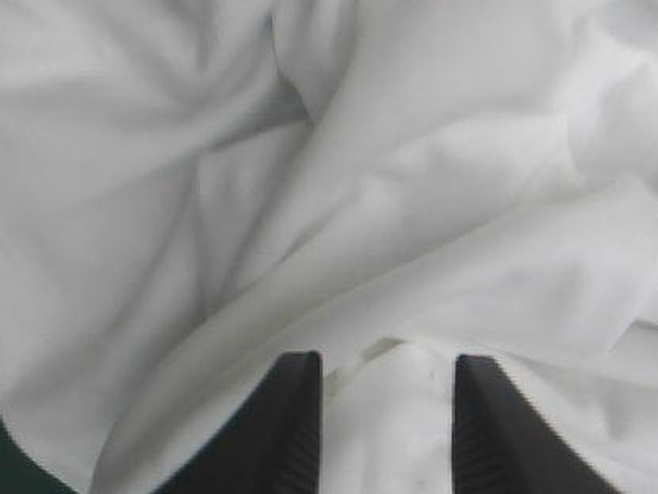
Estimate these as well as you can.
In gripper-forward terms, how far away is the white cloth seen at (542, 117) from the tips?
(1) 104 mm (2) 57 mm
(2) 57 mm
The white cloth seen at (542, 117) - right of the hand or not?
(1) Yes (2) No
(1) Yes
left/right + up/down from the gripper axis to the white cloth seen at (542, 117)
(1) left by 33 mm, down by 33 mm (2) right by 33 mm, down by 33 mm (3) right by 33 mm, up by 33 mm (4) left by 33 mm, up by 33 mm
(3) right by 33 mm, up by 33 mm
